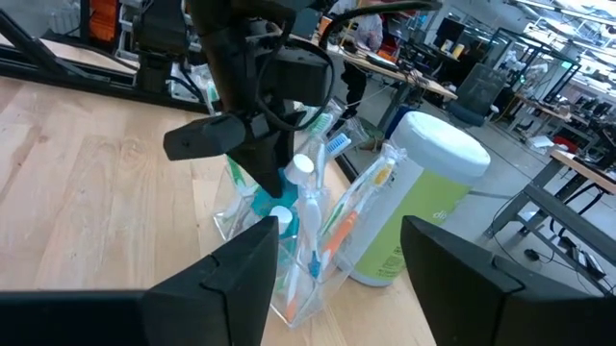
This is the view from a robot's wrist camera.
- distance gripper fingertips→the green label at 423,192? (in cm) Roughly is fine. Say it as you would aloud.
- twenty-five centimetres
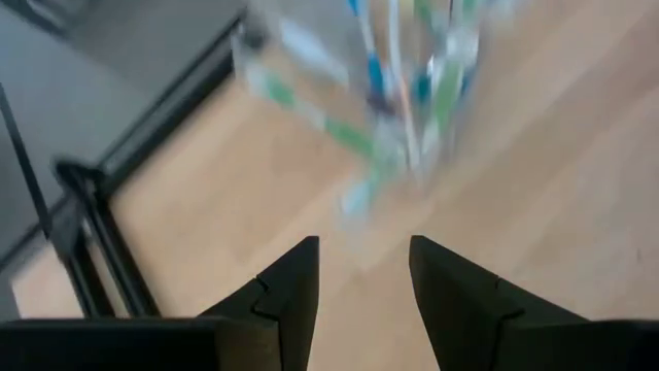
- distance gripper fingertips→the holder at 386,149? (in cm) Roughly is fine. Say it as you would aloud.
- twenty-four centimetres
